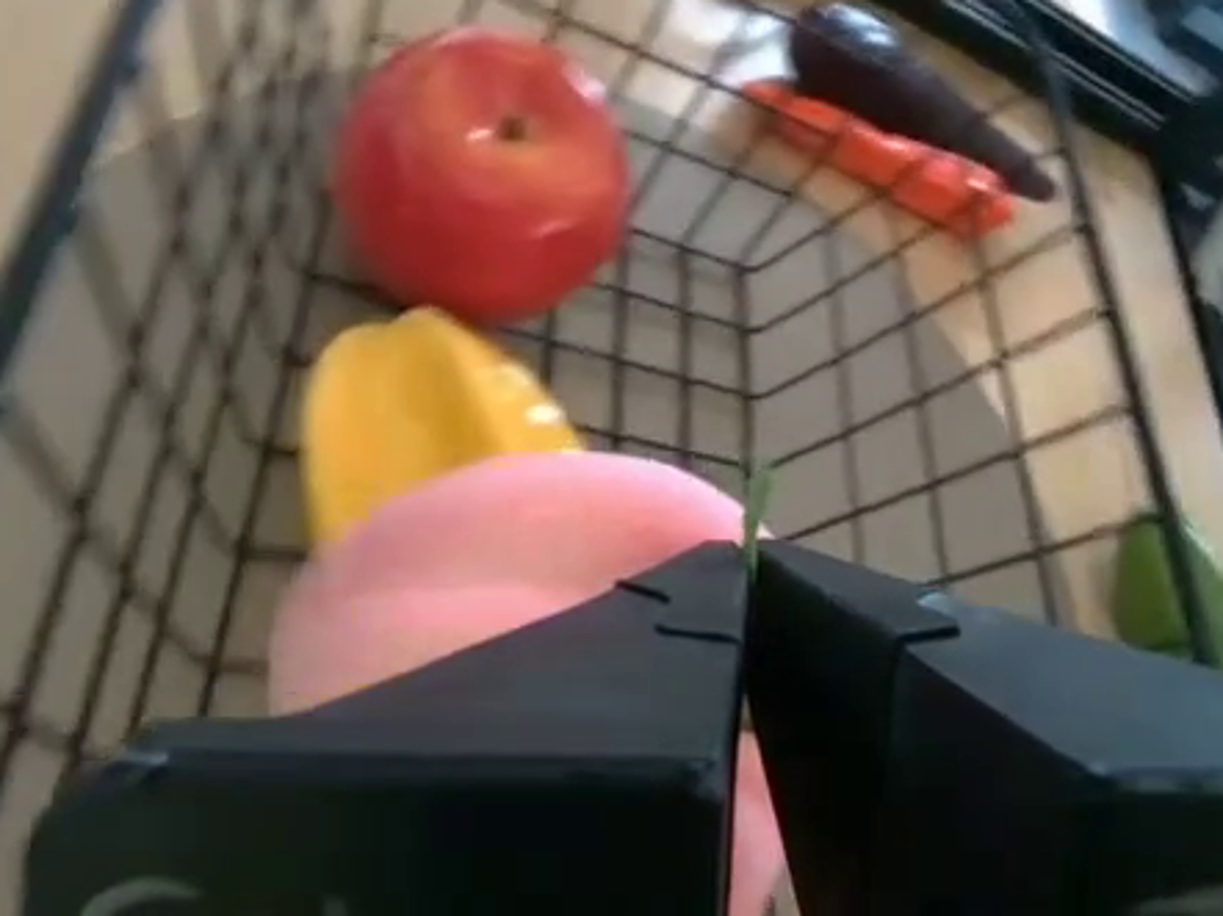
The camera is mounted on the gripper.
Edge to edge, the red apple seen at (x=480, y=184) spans 7.7 centimeters.
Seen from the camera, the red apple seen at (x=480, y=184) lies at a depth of 22.4 centimeters.
